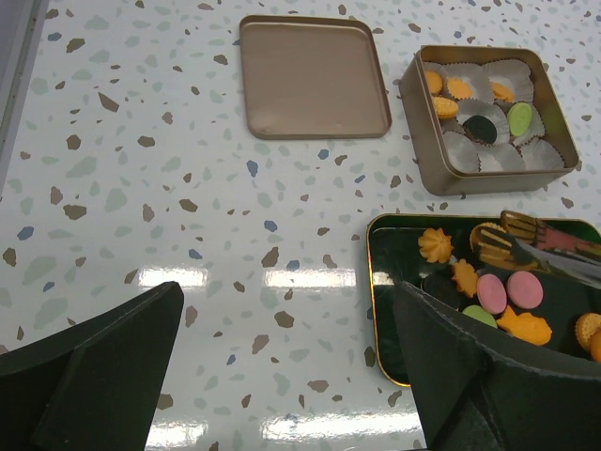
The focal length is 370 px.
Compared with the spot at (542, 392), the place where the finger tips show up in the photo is higher.
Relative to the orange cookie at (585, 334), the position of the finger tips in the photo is higher.
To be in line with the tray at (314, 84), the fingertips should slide 2 cm to the right.
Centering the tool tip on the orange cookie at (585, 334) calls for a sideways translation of 33 cm to the right.
